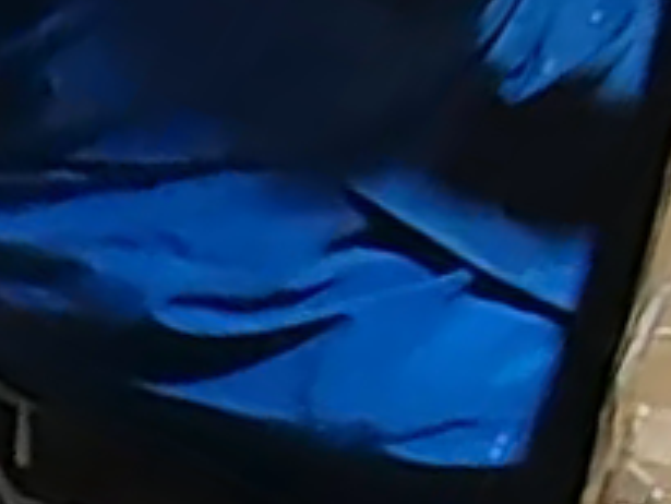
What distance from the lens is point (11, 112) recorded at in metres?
0.817

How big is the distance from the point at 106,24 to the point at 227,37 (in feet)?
0.176

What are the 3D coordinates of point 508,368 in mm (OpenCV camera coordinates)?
(77, 52, 862)

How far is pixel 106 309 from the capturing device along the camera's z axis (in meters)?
0.840

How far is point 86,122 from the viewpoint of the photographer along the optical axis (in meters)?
0.809

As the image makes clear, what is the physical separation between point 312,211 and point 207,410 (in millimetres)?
102

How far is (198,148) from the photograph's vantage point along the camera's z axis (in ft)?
2.634

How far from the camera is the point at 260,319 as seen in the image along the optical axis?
830 millimetres

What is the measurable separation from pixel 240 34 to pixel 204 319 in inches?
5.25

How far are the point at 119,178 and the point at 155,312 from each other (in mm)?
61

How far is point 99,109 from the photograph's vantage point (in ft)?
2.634

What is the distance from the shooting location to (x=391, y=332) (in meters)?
0.841

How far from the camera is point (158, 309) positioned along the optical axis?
2.729ft

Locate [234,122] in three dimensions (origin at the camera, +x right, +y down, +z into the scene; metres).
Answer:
(-0.041, -0.052, 0.786)

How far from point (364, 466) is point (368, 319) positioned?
0.066 m

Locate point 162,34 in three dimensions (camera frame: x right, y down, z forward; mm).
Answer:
(-69, -87, 772)

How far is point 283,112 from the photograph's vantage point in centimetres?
79.8

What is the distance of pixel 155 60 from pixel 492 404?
0.216 meters
